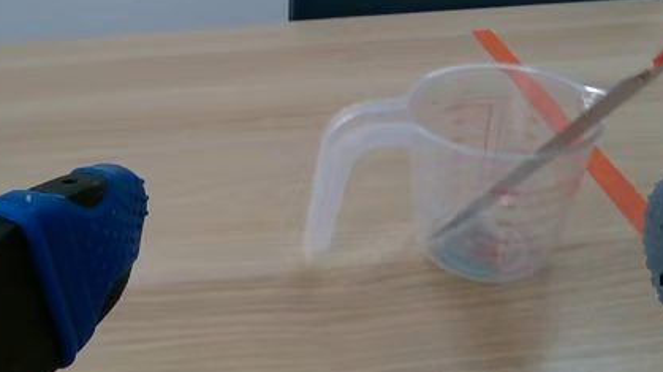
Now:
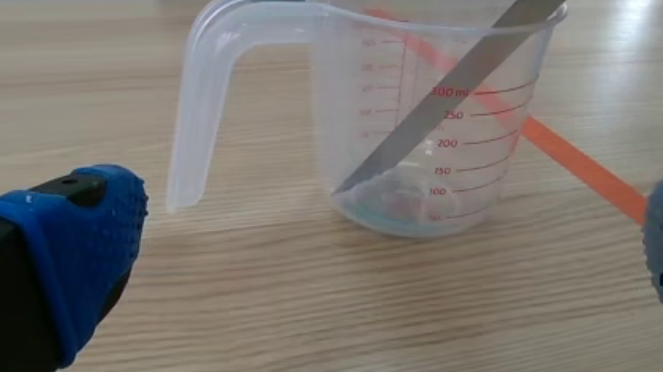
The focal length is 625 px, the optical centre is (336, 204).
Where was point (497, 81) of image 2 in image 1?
[545, 180]
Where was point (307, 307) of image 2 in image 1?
[400, 335]
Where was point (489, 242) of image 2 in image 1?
[547, 286]
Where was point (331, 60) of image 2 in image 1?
[421, 160]
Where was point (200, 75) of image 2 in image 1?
[327, 162]
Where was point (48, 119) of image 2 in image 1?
[214, 160]
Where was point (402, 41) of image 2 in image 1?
[470, 157]
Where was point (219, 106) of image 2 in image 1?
[341, 183]
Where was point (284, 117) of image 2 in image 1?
[395, 159]
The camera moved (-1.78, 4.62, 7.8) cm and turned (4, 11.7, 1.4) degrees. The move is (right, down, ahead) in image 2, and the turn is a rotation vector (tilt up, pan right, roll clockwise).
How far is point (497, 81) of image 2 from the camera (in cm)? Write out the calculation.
Same point in image 1: (545, 180)
Lens distortion: small
With the camera's turn undone = (545, 180) rotated by (-4, -11.7, -1.4) degrees = (410, 221)
Disparity in y = 221 − 81 = 140 px
Pixels from centre = 221 − 204 = 17 px
Depth = (focal length × move down − pixels from centre × move ahead) ÷ disparity = (625 × 4.62 − 17 × 7.8) ÷ 140 = (2887.5 − 132.6) ÷ 140 = 2754.9 ÷ 140 = 19.7 cm
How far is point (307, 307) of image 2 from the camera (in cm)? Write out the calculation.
Same point in image 1: (400, 335)
Lens distortion: small
With the camera's turn undone = (400, 335) rotated by (-4, -11.7, -1.4) degrees = (276, 381)
Disparity in y = 381 − 307 = 74 px
Pixels from centre = 381 − 204 = 177 px
Depth = (focal length × move down − pixels from centre × move ahead) ÷ disparity = (625 × 4.62 − 177 × 7.8) ÷ 74 = (2887.5 − 1380.6) ÷ 74 = 1506.9 ÷ 74 = 20.4 cm
